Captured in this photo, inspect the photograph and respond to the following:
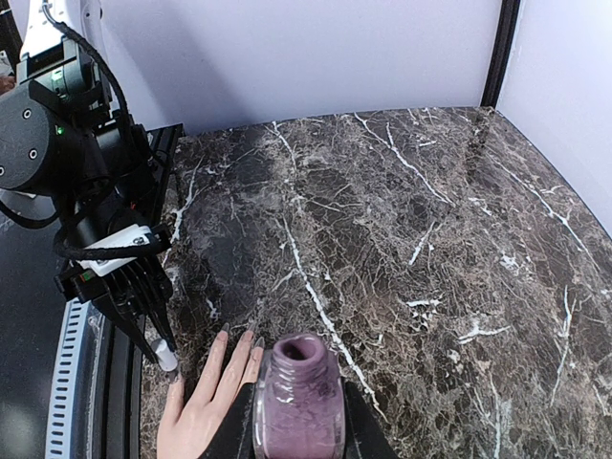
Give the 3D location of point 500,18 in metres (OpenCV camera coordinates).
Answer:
(0.455, -0.474, 0.529)

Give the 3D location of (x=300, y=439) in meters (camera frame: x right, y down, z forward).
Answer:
(0.001, 0.045, 0.061)

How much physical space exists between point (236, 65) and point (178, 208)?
307 mm

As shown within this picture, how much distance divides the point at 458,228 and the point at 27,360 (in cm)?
60.5

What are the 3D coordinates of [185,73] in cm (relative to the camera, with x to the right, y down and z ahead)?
(-21.4, -30.2, 55.6)

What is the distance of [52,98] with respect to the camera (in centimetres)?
17.0

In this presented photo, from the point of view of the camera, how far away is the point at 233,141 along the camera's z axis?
0.579 m

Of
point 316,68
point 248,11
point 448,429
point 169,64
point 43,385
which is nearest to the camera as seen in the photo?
point 448,429

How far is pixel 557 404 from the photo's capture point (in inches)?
9.43

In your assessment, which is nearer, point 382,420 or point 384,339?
point 382,420

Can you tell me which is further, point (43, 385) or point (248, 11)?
point (248, 11)

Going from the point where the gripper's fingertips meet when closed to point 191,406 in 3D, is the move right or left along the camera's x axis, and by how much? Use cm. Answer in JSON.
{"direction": "left", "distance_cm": 9.5}

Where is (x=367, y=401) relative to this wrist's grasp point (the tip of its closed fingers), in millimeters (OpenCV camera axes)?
(66, 110, 184)

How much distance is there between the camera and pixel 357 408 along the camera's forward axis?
0.235ft

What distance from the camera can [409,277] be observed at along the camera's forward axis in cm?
36.7

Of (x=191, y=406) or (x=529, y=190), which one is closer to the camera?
(x=191, y=406)

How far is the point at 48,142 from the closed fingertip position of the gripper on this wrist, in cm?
18.5

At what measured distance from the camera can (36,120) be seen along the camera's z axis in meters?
0.143

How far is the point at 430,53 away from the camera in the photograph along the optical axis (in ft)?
1.959

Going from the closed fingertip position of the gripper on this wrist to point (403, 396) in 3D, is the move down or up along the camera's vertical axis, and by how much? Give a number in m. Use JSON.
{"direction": "down", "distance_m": 0.108}

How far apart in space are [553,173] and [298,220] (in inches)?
19.46

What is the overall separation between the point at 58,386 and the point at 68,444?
0.072m

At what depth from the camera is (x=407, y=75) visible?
2.077 ft

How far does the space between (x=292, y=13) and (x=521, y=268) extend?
55.8 centimetres

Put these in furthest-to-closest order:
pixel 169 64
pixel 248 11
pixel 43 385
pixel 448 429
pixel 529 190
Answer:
pixel 169 64 > pixel 248 11 > pixel 529 190 > pixel 43 385 > pixel 448 429

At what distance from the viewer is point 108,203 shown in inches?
8.96

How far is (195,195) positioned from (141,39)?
325 mm
